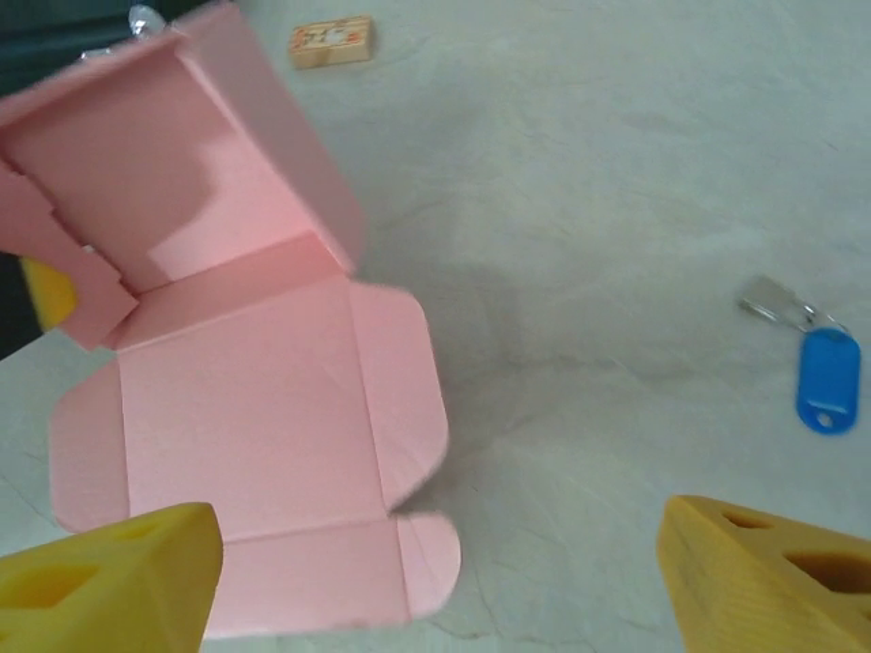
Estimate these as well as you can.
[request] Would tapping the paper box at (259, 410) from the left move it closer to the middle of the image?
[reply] yes
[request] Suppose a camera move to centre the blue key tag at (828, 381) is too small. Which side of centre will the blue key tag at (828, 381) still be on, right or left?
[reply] right
